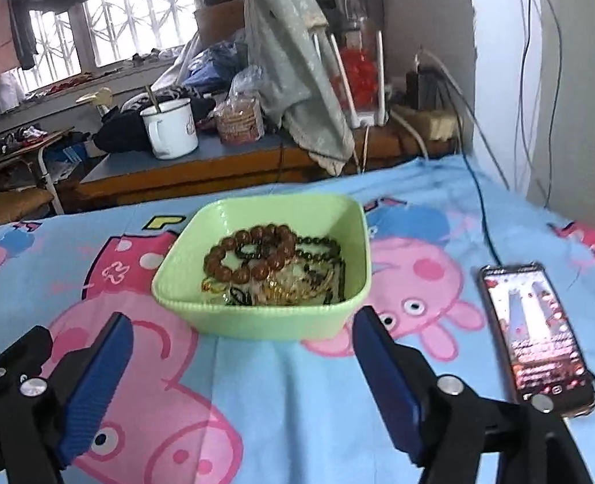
**Verify: the surface at x=265, y=130 has smaller depth from the camera than the surface at x=488, y=42.**
No.

**Is the surface at x=212, y=69 nearer than 0.8 m to the camera or not?**
No.

**Let me know the depth of the surface at x=109, y=454. Roughly is fine.**
About 0.19 m.

**Depth-wise, which is further back, the surface at x=445, y=77 or the surface at x=154, y=371?**
The surface at x=445, y=77.

**Along the viewing direction, how far away is the surface at x=146, y=150? Roughly is fine.**
About 0.62 m.

